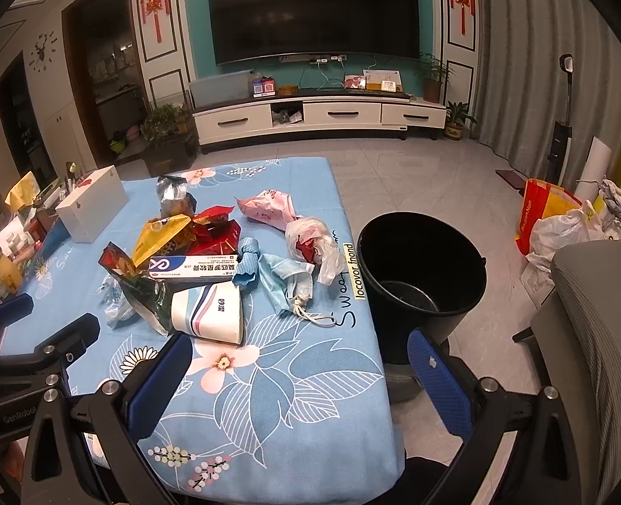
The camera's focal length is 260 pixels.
### So how far away from us is the surface at (194, 319) in this picture?
A) 14 cm
B) 27 cm
B

### What's the z-distance of the surface at (109, 336) from the camera?
A) 15 cm
B) 40 cm
C) 20 cm
D) 29 cm
D

### Give me the depth of the surface at (203, 310).
A) 28 cm
B) 14 cm
C) 20 cm
A

